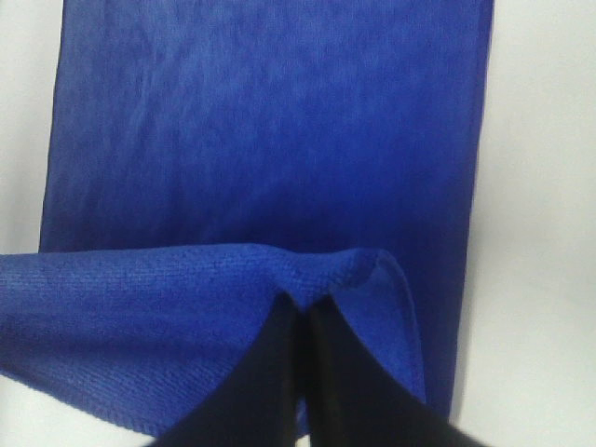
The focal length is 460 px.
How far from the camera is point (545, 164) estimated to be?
0.684ft

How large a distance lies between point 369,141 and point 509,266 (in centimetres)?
8.9

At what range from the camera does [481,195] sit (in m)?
0.22

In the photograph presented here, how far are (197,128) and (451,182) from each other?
0.15 metres

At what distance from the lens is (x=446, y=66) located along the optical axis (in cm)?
22.5

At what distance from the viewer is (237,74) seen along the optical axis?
27.3cm

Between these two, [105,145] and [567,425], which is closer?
[567,425]

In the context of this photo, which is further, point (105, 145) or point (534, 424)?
point (105, 145)

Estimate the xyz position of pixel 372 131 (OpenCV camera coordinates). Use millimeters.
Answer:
(38, -39, 238)

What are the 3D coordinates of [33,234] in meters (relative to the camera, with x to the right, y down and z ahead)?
(-0.202, 0.020, 0.360)

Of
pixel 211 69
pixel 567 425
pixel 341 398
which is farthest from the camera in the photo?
pixel 211 69

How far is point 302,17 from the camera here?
0.836 ft

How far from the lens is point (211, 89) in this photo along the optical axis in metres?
0.28

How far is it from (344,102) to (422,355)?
13.1cm

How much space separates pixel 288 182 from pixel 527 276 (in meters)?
0.13

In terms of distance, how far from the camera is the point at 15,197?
1.219 feet

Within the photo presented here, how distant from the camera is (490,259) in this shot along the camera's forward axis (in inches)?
8.55
